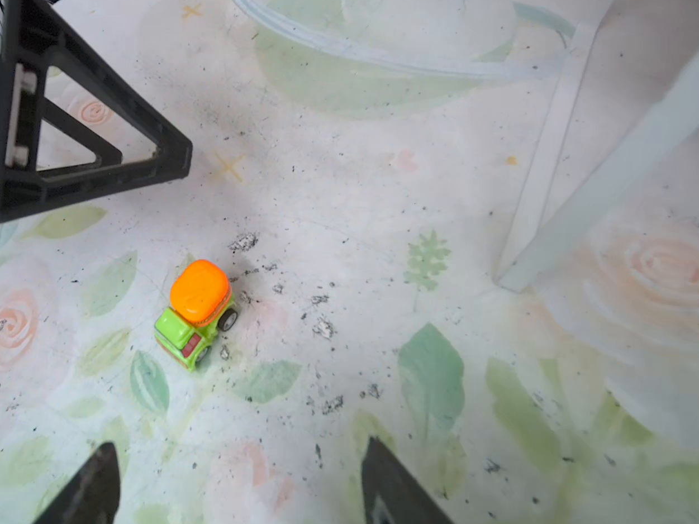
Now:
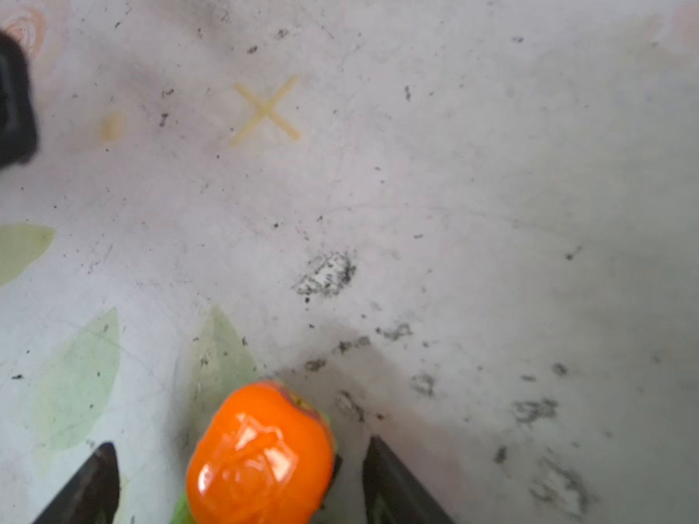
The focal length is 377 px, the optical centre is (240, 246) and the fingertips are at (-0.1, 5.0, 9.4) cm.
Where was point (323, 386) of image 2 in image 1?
[235, 288]
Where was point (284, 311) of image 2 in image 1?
[222, 256]
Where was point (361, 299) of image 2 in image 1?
[258, 253]
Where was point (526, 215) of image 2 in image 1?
[331, 224]
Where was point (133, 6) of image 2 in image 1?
[167, 106]
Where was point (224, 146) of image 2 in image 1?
[205, 180]
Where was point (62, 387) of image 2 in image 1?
[100, 286]
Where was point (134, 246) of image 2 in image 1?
[151, 222]
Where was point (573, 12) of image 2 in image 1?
[364, 146]
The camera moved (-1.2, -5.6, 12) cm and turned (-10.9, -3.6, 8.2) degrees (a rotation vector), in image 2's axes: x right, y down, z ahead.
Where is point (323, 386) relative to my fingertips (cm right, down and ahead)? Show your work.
In image 1: (235, 288)
Lens distortion: small
Corrected for the turn = (235, 288) rotated by (10.9, 3.6, -8.2) degrees = (260, 215)
Parallax in y = 215 - 386 = -171 px
Pixels from centre = 215 - 246 = -31 px
Depth = (focal length * move down - pixels from centre * move ahead) / parallax = (377 * (-5.6) - (-31) * 12) / (-171) = (-2111.2 - (-372)) / (-171) = -1739.2 / (-171) = 10.2 cm
Right of the camera ~ 2.2 cm
Down from the camera ~ 3.5 cm
From the fingertips = (right, down, depth) - fingertips = (2.2, 3.5, 10.2) - (-0.1, 5.0, 9.4) = (2.3, -1.5, 0.8) cm
Would closing now pinch that exact spot? maybe
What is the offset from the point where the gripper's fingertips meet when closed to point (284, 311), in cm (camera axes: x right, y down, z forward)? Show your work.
In image 1: (222, 256)
Lens distortion: small
Corrected for the turn = (222, 256) rotated by (10.9, 3.6, -8.2) degrees = (242, 185)
Parallax in y = 185 - 311 = -126 px
Pixels from centre = 185 - 246 = -61 px
Depth = (focal length * move down - pixels from centre * move ahead) / parallax = (377 * (-5.6) - (-61) * 12) / (-126) = (-2111.2 - (-732)) / (-126) = -1379.2 / (-126) = 10.9 cm
Right of the camera = (x - centre x) * depth / focal length = (284 - 240) * 10.9 / 377 = 1.3 cm
Down from the camera = (y - centre y) * depth / focal length = (311 - 246) * 10.9 / 377 = 1.9 cm
From the fingertips = (right, down, depth) - fingertips = (1.3, 1.9, 10.9) - (-0.1, 5.0, 9.4) = (1.4, -3.1, 1.5) cm
Would closing now pinch that exact spot? no
